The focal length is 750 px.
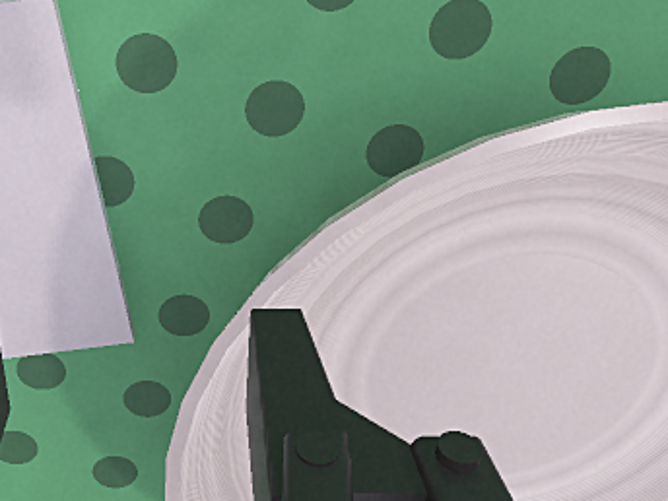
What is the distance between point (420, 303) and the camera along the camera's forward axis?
0.186 meters

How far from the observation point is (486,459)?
8.4 cm

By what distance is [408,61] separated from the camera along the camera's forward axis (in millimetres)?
158

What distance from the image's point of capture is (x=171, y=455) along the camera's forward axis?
148 millimetres

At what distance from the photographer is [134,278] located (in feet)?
0.570

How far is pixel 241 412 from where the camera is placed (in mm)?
175

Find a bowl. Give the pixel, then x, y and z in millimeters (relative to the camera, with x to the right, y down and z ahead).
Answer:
(608, 375), at (69, 32, 208)

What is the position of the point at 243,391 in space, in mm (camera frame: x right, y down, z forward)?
(-21, 32, 171)

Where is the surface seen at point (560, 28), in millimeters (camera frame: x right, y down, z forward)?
(45, -45, 160)

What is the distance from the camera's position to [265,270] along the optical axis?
179 mm

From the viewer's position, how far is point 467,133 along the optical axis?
169mm

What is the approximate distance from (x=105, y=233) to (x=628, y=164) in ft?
0.361
